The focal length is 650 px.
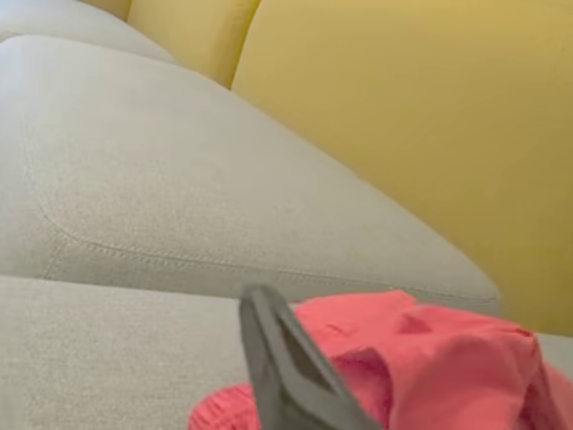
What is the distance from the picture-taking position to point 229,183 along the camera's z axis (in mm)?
729

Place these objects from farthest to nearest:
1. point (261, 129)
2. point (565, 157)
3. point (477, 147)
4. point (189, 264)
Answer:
point (261, 129) > point (477, 147) > point (565, 157) > point (189, 264)

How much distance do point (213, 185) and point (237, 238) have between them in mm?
93

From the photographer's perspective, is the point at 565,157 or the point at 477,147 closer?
the point at 565,157

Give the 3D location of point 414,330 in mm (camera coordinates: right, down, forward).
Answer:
(46, 44, 263)

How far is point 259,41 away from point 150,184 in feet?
3.338

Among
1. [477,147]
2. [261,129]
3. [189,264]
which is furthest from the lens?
[261,129]

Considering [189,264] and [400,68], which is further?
[400,68]

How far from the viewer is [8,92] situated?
0.969 metres

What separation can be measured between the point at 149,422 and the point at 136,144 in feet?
1.739

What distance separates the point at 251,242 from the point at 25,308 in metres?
0.327

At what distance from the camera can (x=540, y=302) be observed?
32.74 inches

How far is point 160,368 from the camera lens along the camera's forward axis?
318mm

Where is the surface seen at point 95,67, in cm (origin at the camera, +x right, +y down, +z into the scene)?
(-34.2, -27.1, 115.8)

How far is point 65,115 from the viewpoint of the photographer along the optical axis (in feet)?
2.705

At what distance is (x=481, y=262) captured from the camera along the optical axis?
0.902 meters

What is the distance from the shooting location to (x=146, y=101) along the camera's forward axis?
3.286 feet

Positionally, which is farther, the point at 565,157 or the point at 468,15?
the point at 468,15

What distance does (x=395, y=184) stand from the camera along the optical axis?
1.074 meters

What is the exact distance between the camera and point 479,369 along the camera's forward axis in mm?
245

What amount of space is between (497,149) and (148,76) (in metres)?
0.630

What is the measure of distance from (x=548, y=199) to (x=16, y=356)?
0.707 metres

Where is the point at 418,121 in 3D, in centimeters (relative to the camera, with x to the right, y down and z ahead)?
(18.7, -13.7, 106.3)
